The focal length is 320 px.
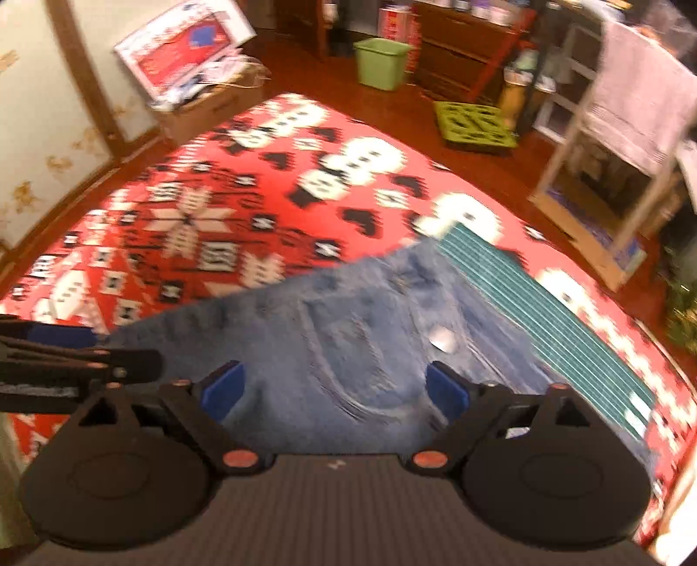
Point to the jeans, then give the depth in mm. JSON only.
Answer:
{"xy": [349, 340], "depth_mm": 234}

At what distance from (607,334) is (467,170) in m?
1.032

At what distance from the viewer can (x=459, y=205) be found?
319 mm

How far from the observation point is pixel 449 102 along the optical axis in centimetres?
124.8

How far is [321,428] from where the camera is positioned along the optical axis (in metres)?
0.202

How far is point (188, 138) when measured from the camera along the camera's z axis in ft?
3.996

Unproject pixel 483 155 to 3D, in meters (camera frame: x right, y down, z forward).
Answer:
(0.612, -0.549, 1.172)

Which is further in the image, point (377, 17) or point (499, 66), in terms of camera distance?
point (377, 17)

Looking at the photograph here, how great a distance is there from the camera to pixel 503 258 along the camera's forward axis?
11.19 inches

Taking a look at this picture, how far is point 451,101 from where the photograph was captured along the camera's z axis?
1360 millimetres

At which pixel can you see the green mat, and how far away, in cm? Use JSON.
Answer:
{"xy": [566, 327], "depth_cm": 24.7}

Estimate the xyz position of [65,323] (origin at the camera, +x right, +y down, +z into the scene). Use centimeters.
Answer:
(-28.1, 3.7, 24.8)

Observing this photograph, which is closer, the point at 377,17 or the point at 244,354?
the point at 244,354

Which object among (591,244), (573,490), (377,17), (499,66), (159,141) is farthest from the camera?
(377,17)

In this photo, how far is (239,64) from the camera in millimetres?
1165

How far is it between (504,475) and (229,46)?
164.4cm

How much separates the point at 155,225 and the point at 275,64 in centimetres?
193.6

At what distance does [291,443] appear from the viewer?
196 mm

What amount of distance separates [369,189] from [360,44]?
1.474 m
